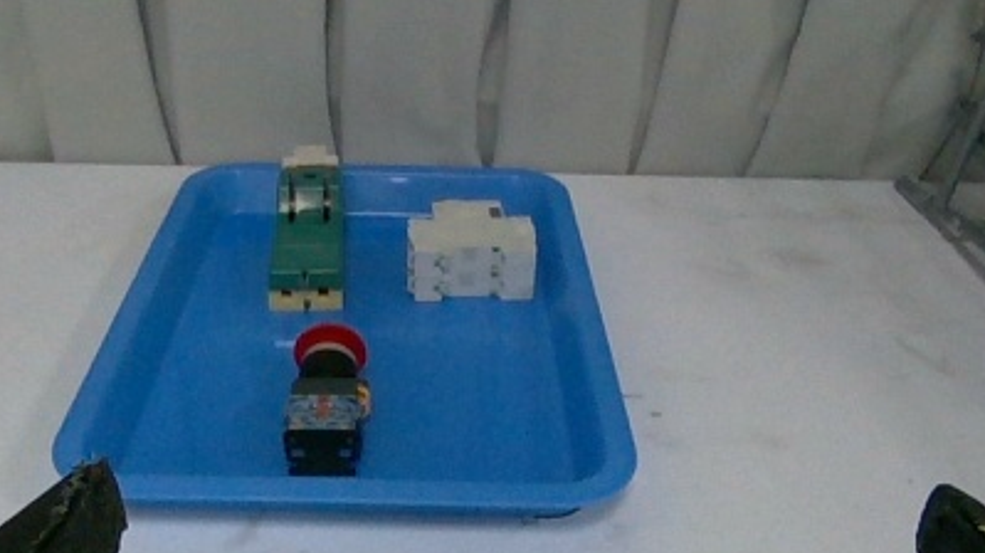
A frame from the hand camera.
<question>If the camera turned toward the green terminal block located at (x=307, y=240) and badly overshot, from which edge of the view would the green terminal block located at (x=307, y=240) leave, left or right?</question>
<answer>right</answer>
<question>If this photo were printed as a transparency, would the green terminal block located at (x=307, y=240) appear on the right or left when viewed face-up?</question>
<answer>left</answer>
